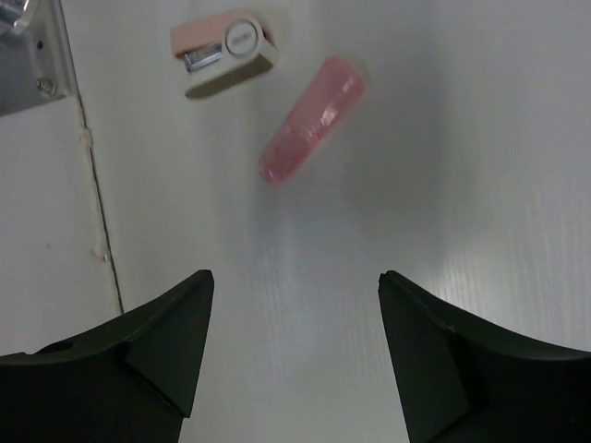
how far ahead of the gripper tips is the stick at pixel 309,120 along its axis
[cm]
11.5 centimeters
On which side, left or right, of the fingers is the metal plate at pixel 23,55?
left
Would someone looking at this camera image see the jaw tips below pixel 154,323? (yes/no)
no
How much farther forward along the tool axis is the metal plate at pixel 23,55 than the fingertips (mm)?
200 millimeters
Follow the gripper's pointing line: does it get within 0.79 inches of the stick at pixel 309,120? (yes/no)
yes
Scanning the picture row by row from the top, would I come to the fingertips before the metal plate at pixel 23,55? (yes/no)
no
